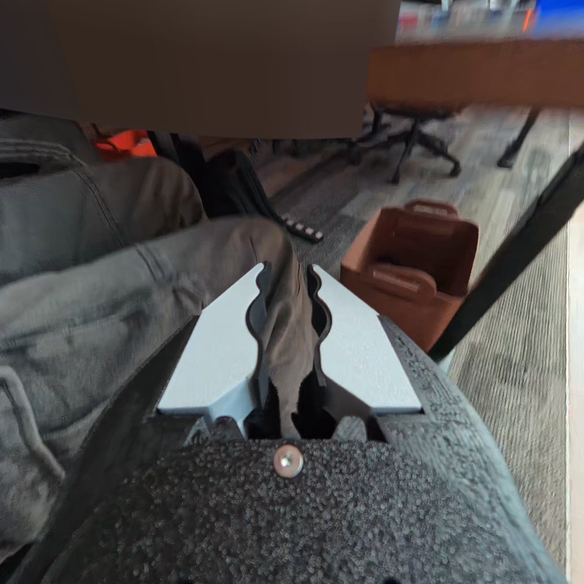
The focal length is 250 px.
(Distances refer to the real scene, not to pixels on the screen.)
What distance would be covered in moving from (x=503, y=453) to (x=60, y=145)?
1.50 metres

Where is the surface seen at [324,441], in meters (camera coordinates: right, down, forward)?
(0.007, 0.032, 0.053)

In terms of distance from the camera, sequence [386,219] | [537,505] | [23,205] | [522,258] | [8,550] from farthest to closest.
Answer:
[386,219] → [537,505] → [522,258] → [23,205] → [8,550]

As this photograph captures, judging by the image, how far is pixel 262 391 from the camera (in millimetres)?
77

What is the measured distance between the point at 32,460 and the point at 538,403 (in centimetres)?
99.3

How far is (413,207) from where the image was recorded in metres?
0.87

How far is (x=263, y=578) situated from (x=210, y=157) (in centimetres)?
103.1

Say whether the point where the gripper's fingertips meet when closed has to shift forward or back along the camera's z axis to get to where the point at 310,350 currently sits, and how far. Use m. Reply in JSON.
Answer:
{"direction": "forward", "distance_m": 0.161}

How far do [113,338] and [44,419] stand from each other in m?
0.06

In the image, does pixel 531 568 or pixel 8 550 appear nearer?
pixel 531 568

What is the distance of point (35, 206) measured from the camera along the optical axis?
1.089 ft

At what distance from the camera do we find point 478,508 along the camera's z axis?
0.05 meters

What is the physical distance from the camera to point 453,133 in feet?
6.85

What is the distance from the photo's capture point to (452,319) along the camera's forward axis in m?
0.65

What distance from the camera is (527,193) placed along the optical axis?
4.554 ft

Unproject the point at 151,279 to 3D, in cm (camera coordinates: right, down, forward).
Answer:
(-12.6, -1.1, 22.0)

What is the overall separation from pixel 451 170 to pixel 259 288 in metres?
2.02

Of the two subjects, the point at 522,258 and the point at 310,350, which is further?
the point at 522,258

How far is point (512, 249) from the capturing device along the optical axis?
1.509 ft

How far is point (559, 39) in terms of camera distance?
10.5 centimetres

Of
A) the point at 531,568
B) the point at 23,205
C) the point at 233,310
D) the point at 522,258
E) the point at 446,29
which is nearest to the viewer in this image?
the point at 531,568

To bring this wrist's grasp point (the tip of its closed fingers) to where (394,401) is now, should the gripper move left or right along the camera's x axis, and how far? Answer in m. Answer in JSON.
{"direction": "right", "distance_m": 0.028}

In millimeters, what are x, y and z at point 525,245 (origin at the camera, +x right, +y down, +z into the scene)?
(423, -85, 444)

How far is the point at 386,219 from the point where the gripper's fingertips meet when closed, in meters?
0.89

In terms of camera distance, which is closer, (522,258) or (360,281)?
(522,258)

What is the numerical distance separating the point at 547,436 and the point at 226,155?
4.179 feet

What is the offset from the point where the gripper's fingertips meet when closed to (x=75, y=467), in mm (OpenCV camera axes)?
(-45, 53, -100)
